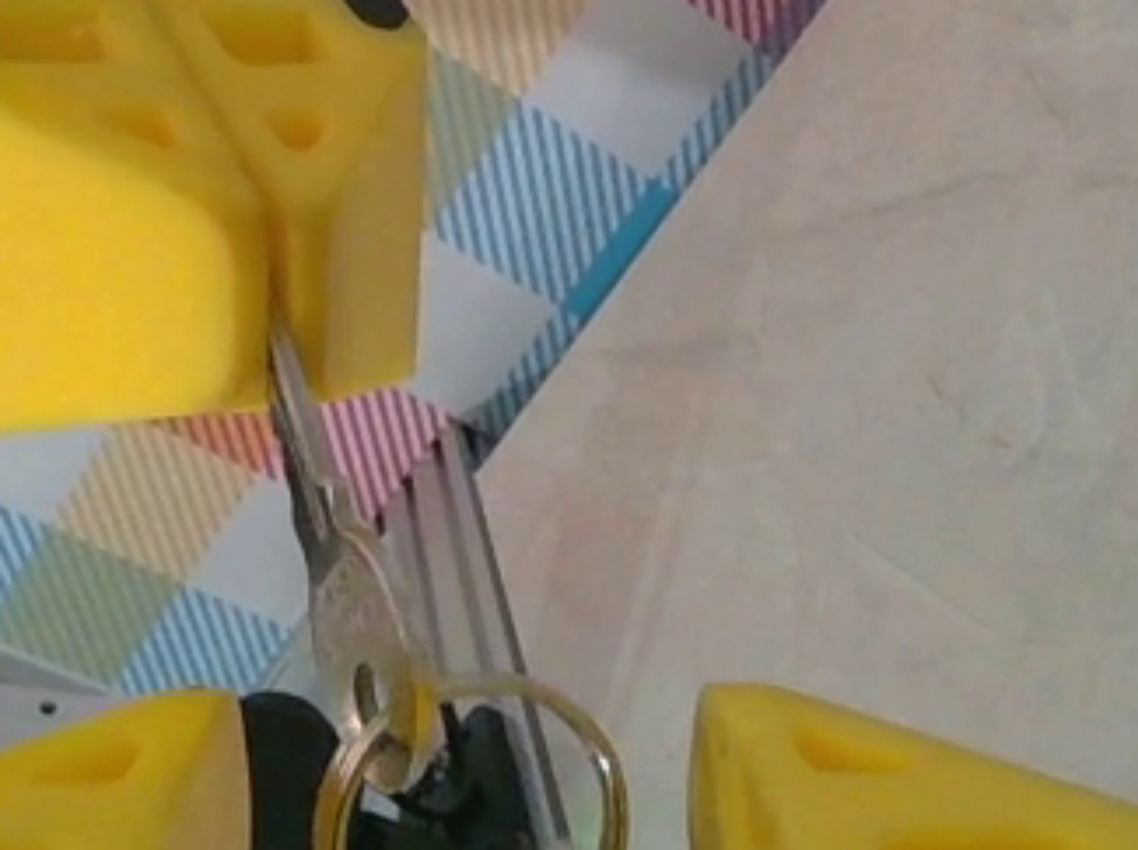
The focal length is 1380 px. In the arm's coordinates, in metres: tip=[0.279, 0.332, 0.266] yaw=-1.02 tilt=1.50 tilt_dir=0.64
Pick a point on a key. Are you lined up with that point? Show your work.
Key: at (362, 638)
Where the gripper would land, going straight down: (464, 757)
Error right in the image: about 0.003 m
Error up in the image: about 0.003 m
Image right, in the arm's axes = (cos(yaw), sin(yaw)) = (cos(-1.02), sin(-1.02)) = (0.523, -0.852)
Image up, in the arm's axes = (-sin(yaw), cos(yaw)) = (0.852, 0.523)
Move = error right * image right + error up * image up = 0.003 * (0.523, -0.852) + 0.003 * (0.852, 0.523) = (0.004, -0.001) m
Goal = tip + move = (0.279, 0.332) + (0.004, -0.001) = (0.283, 0.331) m
Length of the move = sqrt(0.004^2 + (-0.001)^2) = 0.004 m
Lined up (within 0.02 m)? 0.004 < 0.02, so yes
